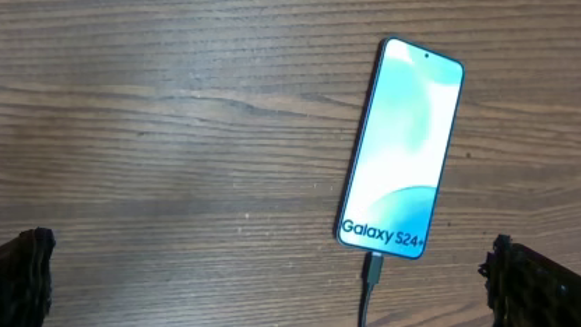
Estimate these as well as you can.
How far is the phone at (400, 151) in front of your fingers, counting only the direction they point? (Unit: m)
0.218 meters
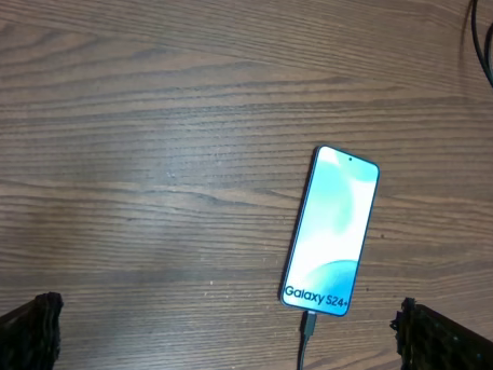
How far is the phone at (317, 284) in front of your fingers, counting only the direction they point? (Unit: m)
0.191 meters
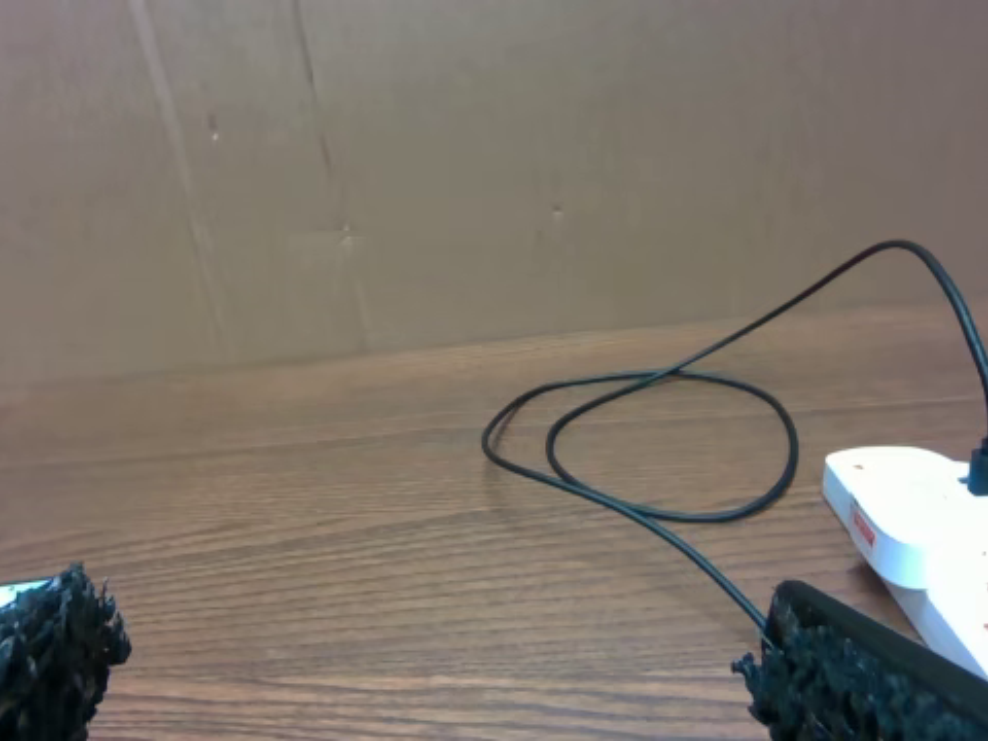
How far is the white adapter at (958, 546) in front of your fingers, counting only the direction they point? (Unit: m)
0.143 meters
